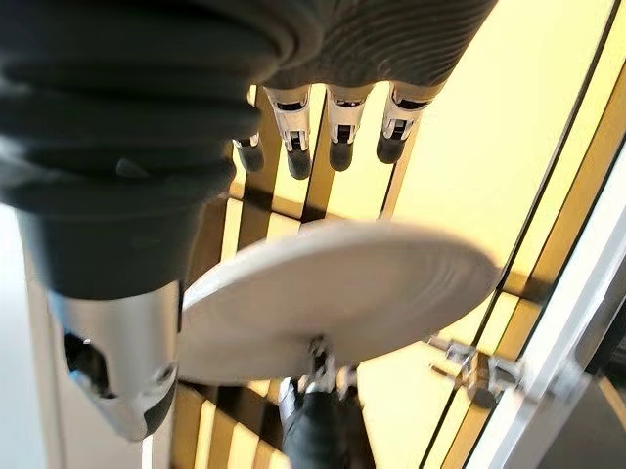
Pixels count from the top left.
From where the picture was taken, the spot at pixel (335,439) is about 25.2cm away.
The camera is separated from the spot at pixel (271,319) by 24.7cm.
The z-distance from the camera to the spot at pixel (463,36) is 7.3cm.
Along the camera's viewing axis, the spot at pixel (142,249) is 6.0cm out.
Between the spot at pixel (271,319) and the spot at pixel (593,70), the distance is 66.0cm.
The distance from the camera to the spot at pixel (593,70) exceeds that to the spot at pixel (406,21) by 42.8cm.
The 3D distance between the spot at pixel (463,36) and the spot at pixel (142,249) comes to 8.7cm.
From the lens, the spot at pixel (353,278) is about 22.1cm away.
